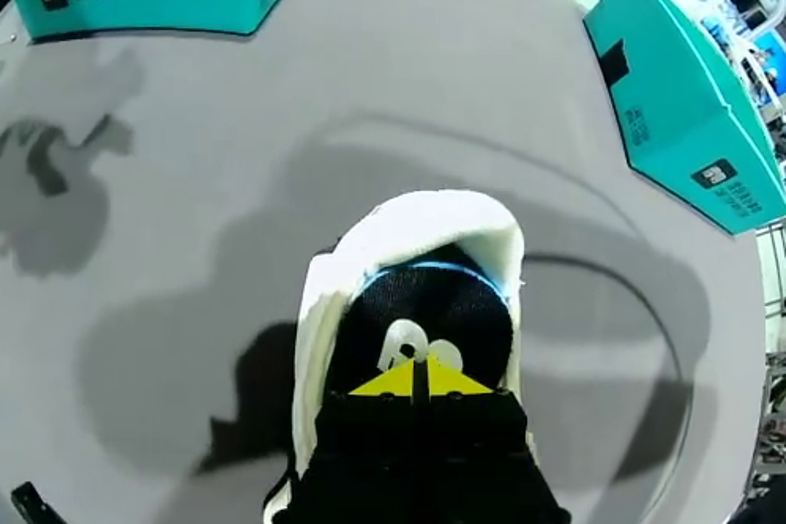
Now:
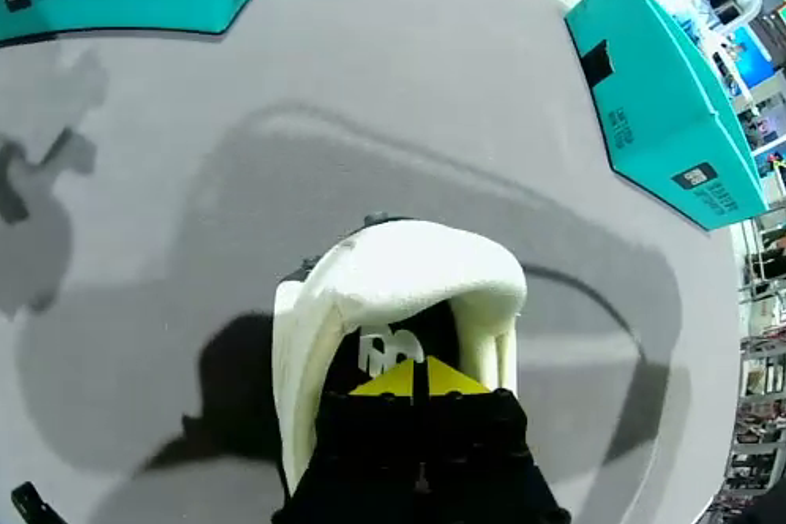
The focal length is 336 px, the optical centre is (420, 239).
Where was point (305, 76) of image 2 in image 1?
[330, 74]
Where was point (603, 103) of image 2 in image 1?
[620, 102]
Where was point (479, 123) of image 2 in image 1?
[495, 119]
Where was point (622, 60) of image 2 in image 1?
[638, 59]
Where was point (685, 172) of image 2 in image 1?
[704, 170]
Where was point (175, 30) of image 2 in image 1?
[208, 32]
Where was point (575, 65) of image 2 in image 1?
[593, 65]
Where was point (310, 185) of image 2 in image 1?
[332, 172]
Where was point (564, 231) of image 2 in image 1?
[579, 224]
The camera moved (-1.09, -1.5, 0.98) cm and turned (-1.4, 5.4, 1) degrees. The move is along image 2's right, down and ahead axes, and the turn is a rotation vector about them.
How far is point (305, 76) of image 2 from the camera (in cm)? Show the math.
Match in image 1: (330, 74)
Lens distortion: too large to triangulate
Depth by eye ≈ 20.6 cm
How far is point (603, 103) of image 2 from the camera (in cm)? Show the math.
Match in image 1: (620, 102)
Lens distortion: too large to triangulate
Depth by eye ≈ 34.0 cm
